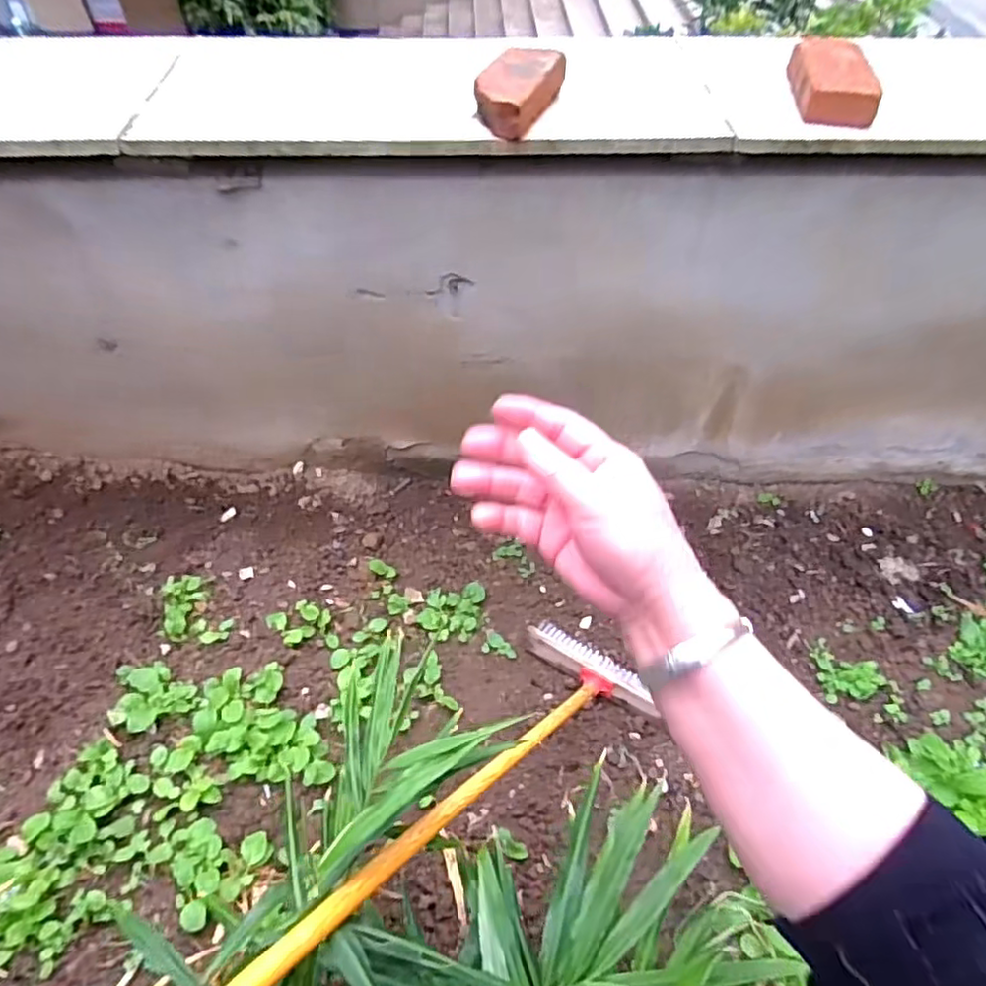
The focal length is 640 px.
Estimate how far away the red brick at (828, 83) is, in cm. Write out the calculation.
Edge pixels: (788, 82), (880, 82)
Physical size ≈ 15.7 cm
Apparent size = 880 - 788 = 92 px
Depth = focal length * physical size / apparent size = 640 * 15.7 / 92 = 109.2 cm
